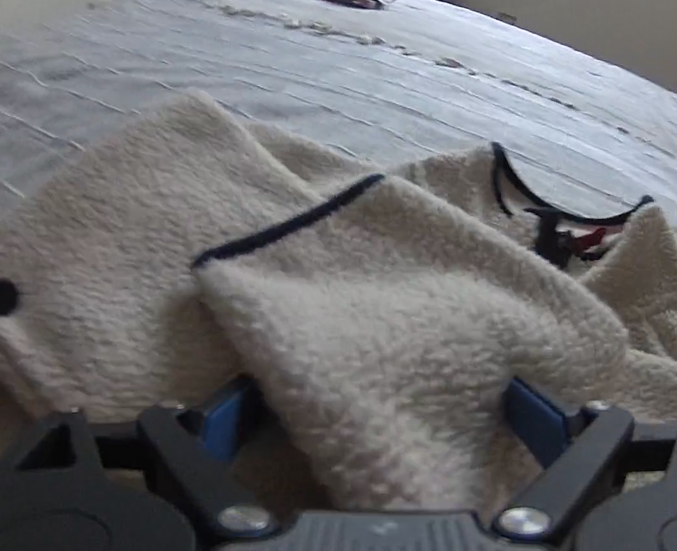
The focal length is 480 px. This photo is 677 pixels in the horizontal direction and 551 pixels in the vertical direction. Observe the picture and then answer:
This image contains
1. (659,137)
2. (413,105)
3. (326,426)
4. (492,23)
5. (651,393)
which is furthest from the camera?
(492,23)

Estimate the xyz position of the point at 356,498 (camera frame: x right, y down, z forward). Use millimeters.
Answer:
(4, 56, 110)

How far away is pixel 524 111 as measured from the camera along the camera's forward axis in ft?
1.845

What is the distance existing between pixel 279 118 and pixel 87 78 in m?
0.253

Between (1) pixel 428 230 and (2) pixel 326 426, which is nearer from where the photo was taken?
(2) pixel 326 426

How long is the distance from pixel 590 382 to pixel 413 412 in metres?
0.069

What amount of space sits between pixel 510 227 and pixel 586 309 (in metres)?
0.151

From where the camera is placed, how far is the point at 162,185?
0.241 meters

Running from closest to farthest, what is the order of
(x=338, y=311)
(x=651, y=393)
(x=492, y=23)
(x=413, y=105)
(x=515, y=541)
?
(x=515, y=541), (x=338, y=311), (x=651, y=393), (x=413, y=105), (x=492, y=23)

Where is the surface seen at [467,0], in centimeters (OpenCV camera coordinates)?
(59.7, -133.4, 198.0)

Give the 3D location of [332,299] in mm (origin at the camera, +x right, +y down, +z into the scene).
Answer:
(-2, 8, 159)

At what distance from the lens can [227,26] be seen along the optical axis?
0.681 meters

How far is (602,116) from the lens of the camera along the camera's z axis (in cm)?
63.1

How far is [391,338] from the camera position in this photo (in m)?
0.141

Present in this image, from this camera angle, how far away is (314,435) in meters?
0.118

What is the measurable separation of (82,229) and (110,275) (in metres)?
0.038

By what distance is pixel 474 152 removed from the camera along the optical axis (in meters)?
0.332

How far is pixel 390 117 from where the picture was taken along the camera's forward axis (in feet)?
1.520

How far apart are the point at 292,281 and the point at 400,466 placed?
8.4cm

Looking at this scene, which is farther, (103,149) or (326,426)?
(103,149)

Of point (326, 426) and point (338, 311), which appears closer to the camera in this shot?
point (326, 426)

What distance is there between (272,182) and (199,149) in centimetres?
5.4

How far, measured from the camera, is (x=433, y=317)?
5.84 inches
